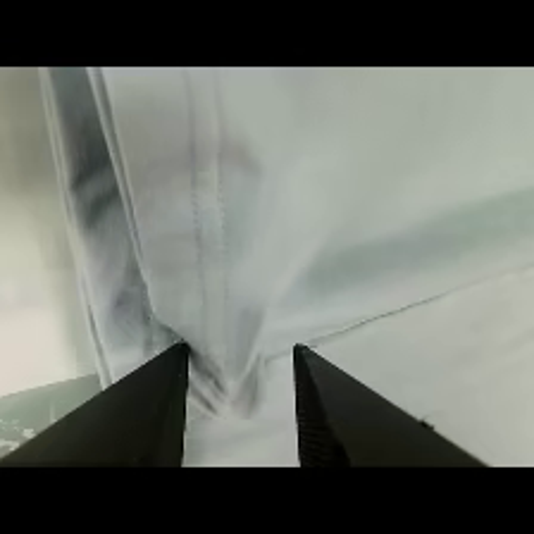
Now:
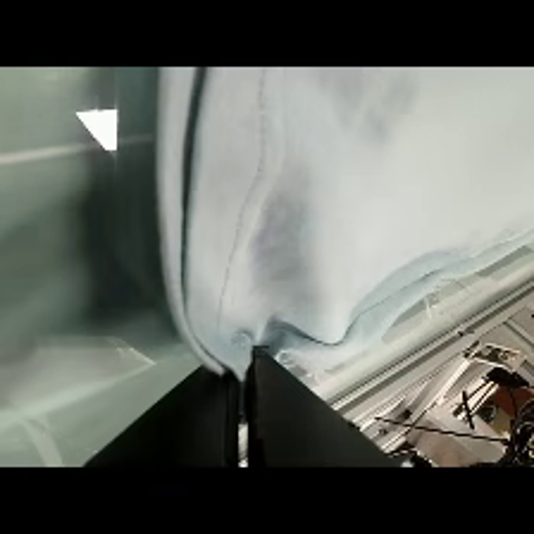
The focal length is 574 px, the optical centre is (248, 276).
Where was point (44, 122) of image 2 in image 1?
out of view
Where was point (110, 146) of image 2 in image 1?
out of view
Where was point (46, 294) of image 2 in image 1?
out of view
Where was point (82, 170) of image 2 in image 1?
out of view
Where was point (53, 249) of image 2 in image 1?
out of view
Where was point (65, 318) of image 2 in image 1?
out of view
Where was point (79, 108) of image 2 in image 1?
out of view
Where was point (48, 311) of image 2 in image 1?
out of view
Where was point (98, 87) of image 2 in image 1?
out of view
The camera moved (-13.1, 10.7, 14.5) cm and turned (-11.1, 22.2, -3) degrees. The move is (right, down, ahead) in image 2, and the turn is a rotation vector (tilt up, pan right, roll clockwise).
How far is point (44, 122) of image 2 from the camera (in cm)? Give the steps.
In image 1: out of view, so can't triangulate
Estimated depth ≈ 8.4 cm
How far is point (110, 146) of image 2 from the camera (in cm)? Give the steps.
In image 1: out of view, so can't triangulate
Estimated depth ≈ 9.4 cm
